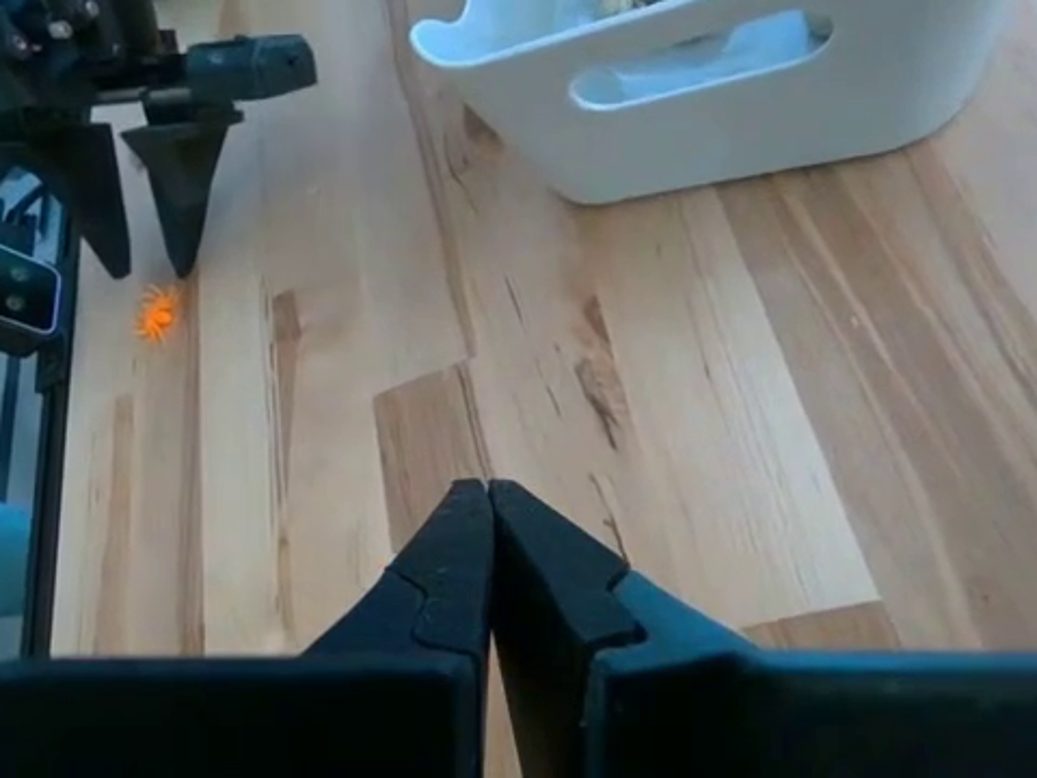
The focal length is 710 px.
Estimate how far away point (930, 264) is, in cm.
18.1
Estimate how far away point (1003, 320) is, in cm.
16.9
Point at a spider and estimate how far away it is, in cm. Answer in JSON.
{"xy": [158, 314], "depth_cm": 34.4}
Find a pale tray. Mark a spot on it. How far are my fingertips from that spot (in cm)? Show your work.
Where the fingertips would meet: pixel (497, 511), depth ~ 10.9 cm
Pale tray: pixel (718, 89), depth ~ 17.2 cm
Ahead = object depth - fingertip depth = 17.2 - 10.9 = 6.3 cm
Right of the fingertips ~ 6.1 cm
Down from the fingertips ~ -9.3 cm
Distance = sqrt(ahead**2 + right**2 + down**2) = sqrt(6.3**2 + 6.1**2 + (-9.3)**2) = 12.8 cm
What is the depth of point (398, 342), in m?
0.26
